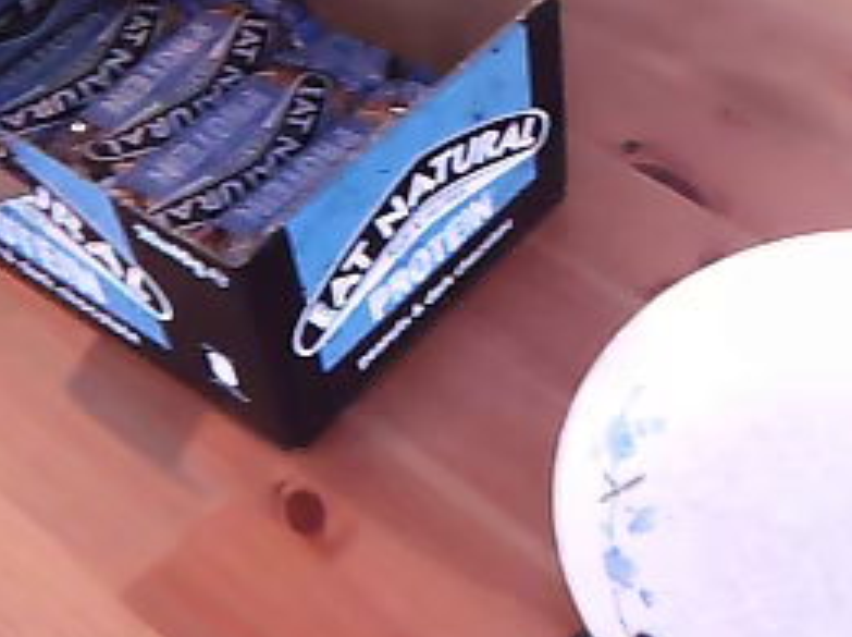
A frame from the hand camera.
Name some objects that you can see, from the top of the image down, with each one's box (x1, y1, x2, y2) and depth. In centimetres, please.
- blue wrapped snack bar: [121, 65, 398, 235]; 52.4 cm
- blue wrapped snack bar: [193, 85, 421, 261]; 48.4 cm

